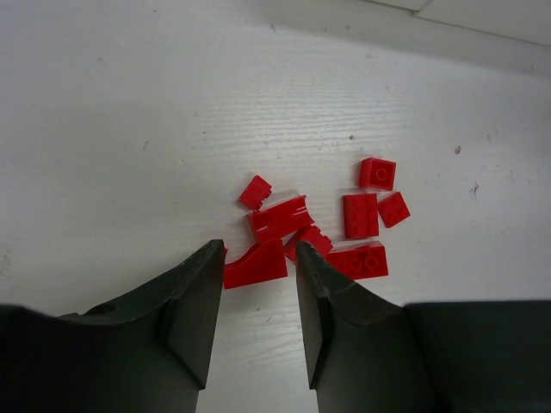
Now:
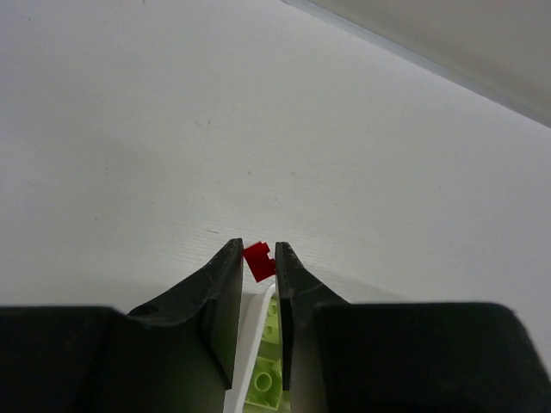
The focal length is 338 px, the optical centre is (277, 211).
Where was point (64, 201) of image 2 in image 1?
out of view
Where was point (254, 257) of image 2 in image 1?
moved
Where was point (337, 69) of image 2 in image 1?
out of view
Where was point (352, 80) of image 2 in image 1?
out of view
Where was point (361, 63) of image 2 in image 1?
out of view
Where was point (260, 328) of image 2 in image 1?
moved
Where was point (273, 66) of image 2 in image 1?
out of view
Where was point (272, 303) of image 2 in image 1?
moved
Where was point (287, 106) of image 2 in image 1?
out of view
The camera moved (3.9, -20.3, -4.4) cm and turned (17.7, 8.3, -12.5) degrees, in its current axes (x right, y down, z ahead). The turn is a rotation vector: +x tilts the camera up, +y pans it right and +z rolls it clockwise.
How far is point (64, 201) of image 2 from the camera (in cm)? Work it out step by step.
Same point in image 1: out of view, so can't triangulate
Depth ≈ 24.4 cm
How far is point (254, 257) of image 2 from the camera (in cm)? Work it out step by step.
Same point in image 1: it moved, so can't triangulate
Depth ≈ 13.9 cm
